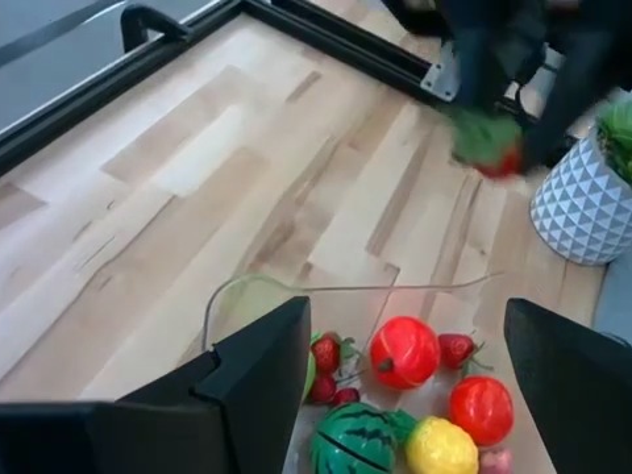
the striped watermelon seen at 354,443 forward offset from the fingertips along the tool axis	122 mm
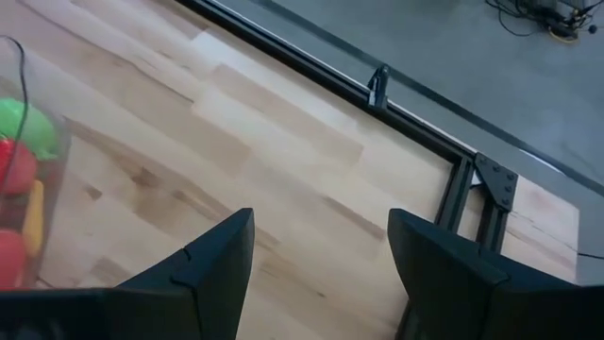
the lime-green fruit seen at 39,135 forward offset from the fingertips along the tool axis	197 mm
